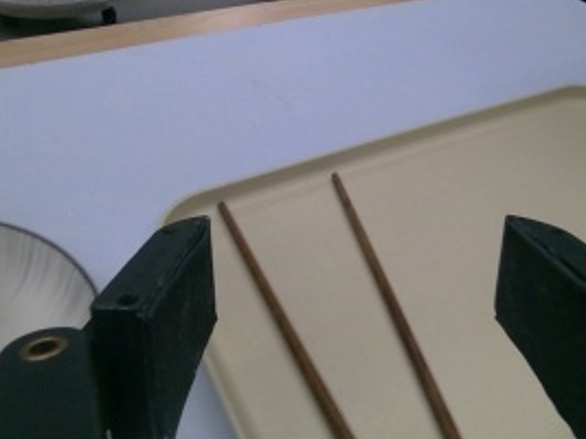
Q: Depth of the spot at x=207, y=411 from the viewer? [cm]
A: 20 cm
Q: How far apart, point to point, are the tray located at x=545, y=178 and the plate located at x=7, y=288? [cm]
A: 32 cm
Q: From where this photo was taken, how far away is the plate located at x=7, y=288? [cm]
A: 22 cm
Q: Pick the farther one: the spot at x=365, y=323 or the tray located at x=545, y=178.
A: The tray located at x=545, y=178
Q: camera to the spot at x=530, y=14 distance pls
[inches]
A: 20 in
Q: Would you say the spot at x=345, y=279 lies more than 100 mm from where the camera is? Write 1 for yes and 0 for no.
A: 1
